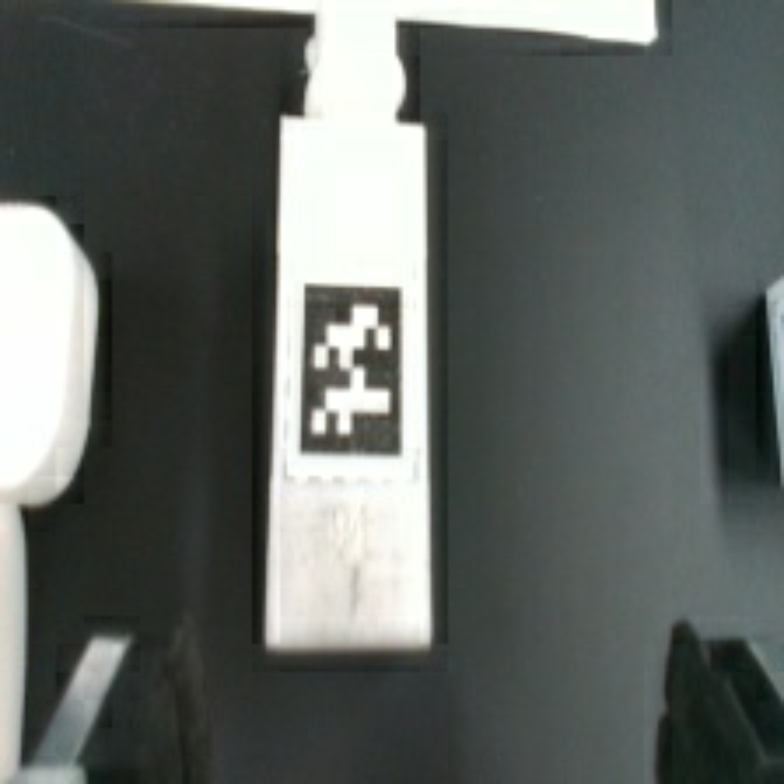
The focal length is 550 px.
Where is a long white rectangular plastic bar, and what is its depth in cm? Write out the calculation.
Location: (362, 526)
Edges: (274, 385), (428, 385)
Apparent span = 428 − 274 = 154 px
True span ≈ 3.1 cm
Depth = focal length × true span / apparent span = 550 × 3.1 / 154 = 11.1 cm
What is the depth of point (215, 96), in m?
0.153
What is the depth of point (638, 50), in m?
0.165
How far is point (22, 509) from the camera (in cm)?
13.1
